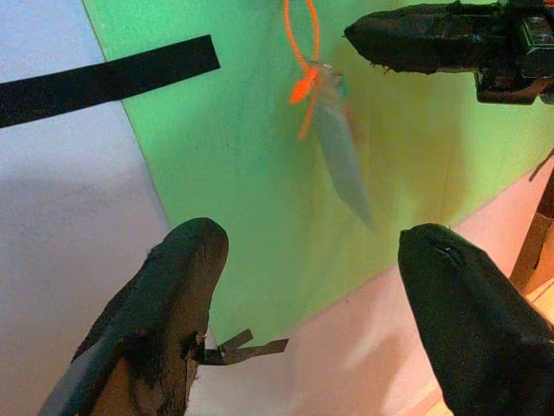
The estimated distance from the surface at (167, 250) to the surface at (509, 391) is 0.071 metres.
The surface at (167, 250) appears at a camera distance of 0.080 metres.
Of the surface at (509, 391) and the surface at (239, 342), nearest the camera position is the surface at (509, 391).
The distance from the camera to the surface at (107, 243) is 0.193 metres.
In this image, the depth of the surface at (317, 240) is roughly 0.289 metres.
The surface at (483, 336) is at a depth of 0.064 metres.
